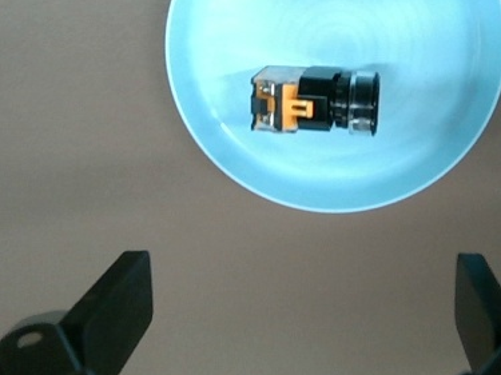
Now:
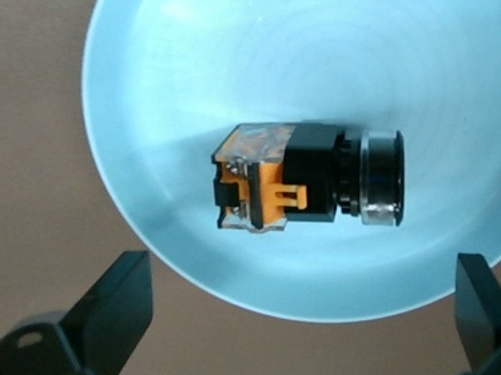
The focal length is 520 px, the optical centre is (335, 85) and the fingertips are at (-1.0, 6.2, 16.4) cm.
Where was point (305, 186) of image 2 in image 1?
[312, 101]
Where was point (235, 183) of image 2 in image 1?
[265, 99]
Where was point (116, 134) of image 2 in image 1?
[184, 66]
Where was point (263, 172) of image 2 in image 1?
[285, 91]
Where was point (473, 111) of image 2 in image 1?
[432, 68]
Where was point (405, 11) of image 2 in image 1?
out of view
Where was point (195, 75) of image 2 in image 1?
[240, 29]
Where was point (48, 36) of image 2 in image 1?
out of view
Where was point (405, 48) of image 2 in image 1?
[386, 20]
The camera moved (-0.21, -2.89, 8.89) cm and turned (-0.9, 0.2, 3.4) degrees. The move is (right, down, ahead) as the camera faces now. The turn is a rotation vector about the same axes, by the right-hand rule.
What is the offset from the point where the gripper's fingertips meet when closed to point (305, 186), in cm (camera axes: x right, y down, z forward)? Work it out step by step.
Match in image 1: (312, 101)
Lens distortion: small
Corrected for the turn = (312, 101) rotated by (0.9, -0.2, -3.4) degrees = (311, 94)
Disparity in y = 94 - 186 = -92 px
Pixels from centre = 94 - 85 = 9 px
Depth = (focal length * move down - pixels from centre * move ahead) / disparity = (520 * (-2.89) - 9 * 8.89) / (-92) = (-1502.8 - 80.01) / (-92) = -1582.81 / (-92) = 17.2 cm
Right of the camera = (x - centre x) * depth / focal length = (305 - 335) * 17.2 / 520 = -1.0 cm
Down from the camera = (y - centre y) * depth / focal length = (186 - 85) * 17.2 / 520 = 3.3 cm
From the fingertips = (right, down, depth) - fingertips = (-1.0, 3.3, 17.2) - (-1.0, 6.2, 16.4) = (0.0, -2.9, 0.8) cm
Between the fingers? no
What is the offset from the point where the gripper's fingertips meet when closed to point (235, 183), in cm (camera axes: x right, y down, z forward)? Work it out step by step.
Match in image 1: (265, 99)
Lens distortion: small
Corrected for the turn = (265, 99) rotated by (0.9, -0.2, -3.4) degrees = (264, 95)
Disparity in y = 95 - 183 = -88 px
Pixels from centre = 95 - 85 = 10 px
Depth = (focal length * move down - pixels from centre * move ahead) / disparity = (520 * (-2.89) - 10 * 8.89) / (-88) = (-1502.8 - 88.9) / (-88) = -1591.7 / (-88) = 18.1 cm
Right of the camera = (x - centre x) * depth / focal length = (235 - 335) * 18.1 / 520 = -3.5 cm
Down from the camera = (y - centre y) * depth / focal length = (183 - 85) * 18.1 / 520 = 3.4 cm
From the fingertips = (right, down, depth) - fingertips = (-3.5, 3.4, 18.1) - (-1.0, 6.2, 16.4) = (-2.5, -2.8, 1.7) cm
Between the fingers? no
